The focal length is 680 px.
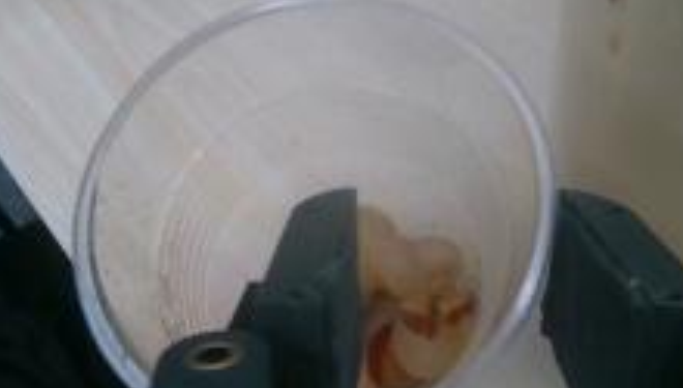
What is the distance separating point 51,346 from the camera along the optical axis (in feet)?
1.027

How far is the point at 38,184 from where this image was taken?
23.6cm

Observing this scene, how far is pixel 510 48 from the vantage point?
23.6 cm

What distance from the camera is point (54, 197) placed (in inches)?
9.14

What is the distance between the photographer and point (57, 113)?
0.824 feet

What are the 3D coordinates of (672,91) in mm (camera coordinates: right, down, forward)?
(56, -17, 110)

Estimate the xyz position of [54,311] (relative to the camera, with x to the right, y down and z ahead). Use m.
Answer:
(-0.134, 0.056, 0.328)

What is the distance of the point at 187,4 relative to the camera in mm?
271

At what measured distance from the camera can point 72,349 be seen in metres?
0.310

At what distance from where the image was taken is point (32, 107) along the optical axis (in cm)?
25.5

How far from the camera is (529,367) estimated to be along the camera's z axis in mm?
178
